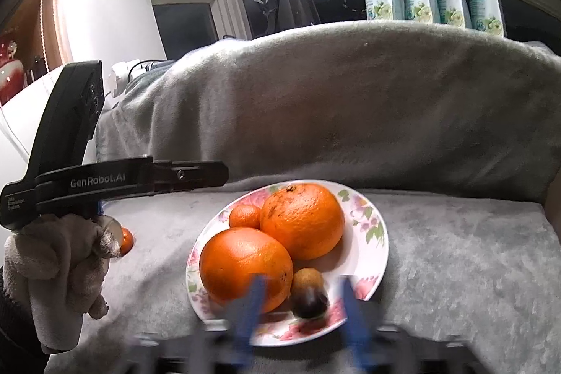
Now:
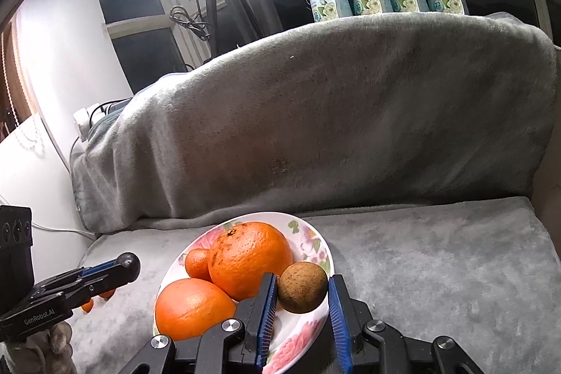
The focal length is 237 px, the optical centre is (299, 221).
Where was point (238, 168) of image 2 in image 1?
[290, 136]
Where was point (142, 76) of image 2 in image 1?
[177, 43]
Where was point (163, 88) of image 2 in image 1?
[226, 49]
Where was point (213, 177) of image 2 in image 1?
[262, 141]
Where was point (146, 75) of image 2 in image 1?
[180, 42]
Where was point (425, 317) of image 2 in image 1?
[460, 287]
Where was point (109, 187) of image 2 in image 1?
[140, 143]
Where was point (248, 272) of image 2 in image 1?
[309, 225]
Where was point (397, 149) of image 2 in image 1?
[441, 141]
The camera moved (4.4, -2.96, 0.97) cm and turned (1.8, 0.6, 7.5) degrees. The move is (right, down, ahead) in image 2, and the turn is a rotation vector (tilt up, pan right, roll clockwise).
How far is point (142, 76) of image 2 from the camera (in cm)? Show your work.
In image 1: (177, 43)
Lens distortion: too large to triangulate
Depth by eye ≈ 60.3 cm
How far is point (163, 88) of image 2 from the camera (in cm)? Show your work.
In image 1: (226, 49)
Lens distortion: too large to triangulate
Depth by eye ≈ 21.1 cm
